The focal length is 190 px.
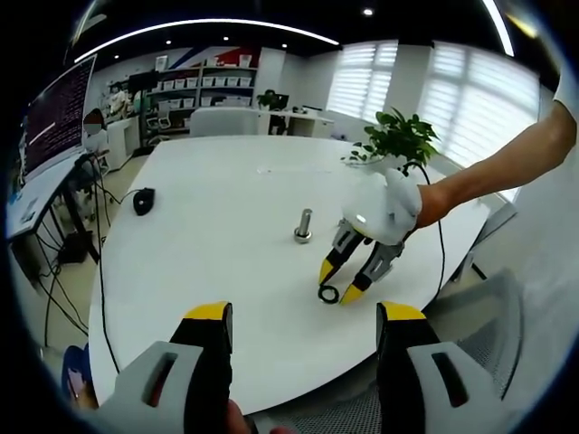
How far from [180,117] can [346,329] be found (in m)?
4.885

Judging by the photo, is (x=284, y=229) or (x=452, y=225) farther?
(x=452, y=225)

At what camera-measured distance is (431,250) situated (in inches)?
16.99

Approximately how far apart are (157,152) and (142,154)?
3.264 meters

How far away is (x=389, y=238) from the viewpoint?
7.20 inches

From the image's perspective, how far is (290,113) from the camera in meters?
2.901

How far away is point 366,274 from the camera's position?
9.37 inches

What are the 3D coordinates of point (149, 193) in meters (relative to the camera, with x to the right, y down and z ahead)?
(-0.378, -0.072, 0.374)

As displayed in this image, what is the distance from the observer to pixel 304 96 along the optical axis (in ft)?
14.394

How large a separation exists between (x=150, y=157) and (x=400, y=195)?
2.988 ft

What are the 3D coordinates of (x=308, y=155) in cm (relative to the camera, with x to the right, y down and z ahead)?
(4.8, -32.3, 89.2)

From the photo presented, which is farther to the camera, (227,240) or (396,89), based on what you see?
(396,89)

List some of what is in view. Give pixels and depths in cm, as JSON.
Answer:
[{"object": "upright bolt", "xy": [302, 226], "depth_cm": 35.8}]

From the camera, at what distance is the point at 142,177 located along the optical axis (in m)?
0.473

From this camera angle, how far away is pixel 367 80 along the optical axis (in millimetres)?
2621

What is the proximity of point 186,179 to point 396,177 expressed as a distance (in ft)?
1.841

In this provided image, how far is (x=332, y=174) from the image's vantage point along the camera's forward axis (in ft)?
2.386

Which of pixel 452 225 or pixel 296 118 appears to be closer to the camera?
pixel 452 225
